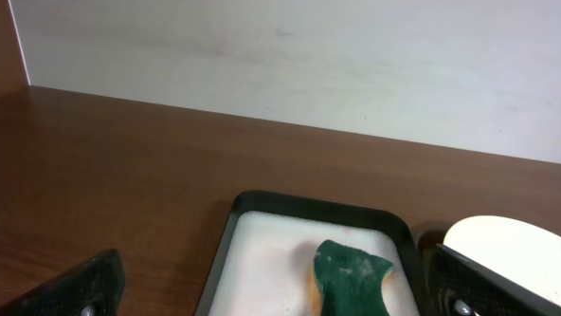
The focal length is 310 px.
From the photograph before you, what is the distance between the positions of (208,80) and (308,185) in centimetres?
29.7

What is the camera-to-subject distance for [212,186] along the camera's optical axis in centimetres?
39.8

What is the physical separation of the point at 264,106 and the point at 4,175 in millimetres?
396

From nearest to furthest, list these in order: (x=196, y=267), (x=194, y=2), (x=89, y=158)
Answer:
1. (x=196, y=267)
2. (x=89, y=158)
3. (x=194, y=2)

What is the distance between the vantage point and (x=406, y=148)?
55.7cm

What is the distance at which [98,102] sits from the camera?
1.915 feet

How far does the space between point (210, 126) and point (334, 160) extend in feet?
0.74

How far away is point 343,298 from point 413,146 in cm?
40.1

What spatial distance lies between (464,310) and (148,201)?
0.35 metres

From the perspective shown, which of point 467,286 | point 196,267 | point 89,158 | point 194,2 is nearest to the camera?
point 467,286

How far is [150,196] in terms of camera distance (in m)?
0.37

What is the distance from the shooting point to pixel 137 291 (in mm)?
261

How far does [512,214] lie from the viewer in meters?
0.42

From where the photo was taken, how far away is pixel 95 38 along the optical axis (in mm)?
564

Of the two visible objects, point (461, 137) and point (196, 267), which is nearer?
point (196, 267)

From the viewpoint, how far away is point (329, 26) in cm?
50.7

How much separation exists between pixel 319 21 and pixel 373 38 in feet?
0.31

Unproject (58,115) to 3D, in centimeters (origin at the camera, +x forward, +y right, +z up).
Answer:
(51.8, -38.1, 7.3)

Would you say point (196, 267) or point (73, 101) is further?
point (73, 101)

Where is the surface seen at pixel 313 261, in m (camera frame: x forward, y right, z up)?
(0.274, 0.029, -0.092)

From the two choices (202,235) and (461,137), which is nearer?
(202,235)

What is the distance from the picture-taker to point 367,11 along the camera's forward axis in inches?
19.29

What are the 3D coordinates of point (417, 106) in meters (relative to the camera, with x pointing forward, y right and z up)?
(0.554, 0.247, 0.092)
